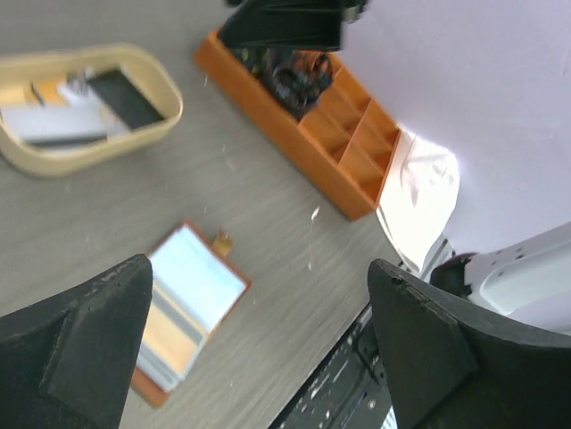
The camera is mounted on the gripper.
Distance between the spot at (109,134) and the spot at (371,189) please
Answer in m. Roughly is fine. It's about 0.40 m.
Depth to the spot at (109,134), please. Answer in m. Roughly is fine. About 0.39 m from the camera.
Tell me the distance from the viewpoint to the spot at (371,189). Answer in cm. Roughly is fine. Roughly 63 cm.
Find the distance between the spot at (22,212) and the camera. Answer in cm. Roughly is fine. I'd estimate 32 cm.
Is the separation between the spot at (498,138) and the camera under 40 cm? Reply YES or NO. NO.
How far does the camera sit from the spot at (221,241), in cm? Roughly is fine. 43 cm from the camera.
